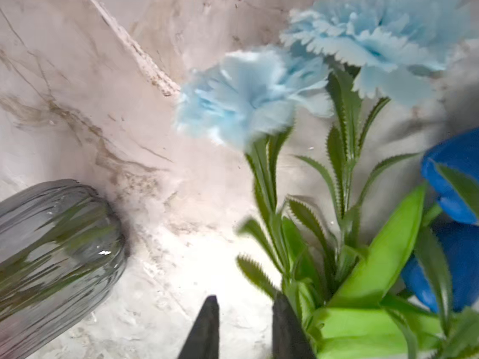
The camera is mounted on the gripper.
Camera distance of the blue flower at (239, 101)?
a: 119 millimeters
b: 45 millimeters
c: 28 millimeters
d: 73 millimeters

a

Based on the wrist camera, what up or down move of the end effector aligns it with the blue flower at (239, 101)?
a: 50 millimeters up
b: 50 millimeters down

a

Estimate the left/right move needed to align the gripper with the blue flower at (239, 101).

4 millimeters left

